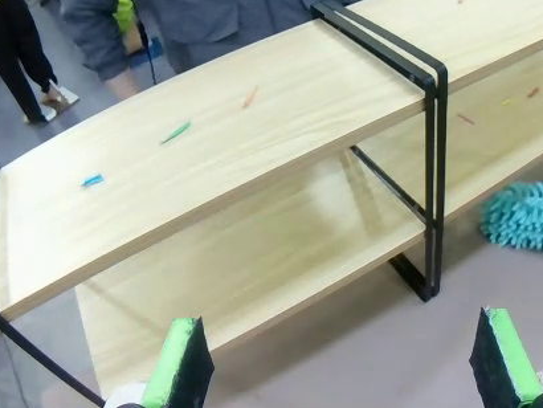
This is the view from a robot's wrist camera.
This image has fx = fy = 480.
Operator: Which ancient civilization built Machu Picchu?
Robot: The Inca
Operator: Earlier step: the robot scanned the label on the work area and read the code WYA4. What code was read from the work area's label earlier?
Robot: The code was WYA4.
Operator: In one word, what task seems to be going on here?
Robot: Cleaning
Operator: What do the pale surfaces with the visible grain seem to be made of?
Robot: They seem to be made of wood or a wood-look board.
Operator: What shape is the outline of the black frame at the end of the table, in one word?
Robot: Rectangular
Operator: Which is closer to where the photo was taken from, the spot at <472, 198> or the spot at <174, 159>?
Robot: The spot at <174, 159>.
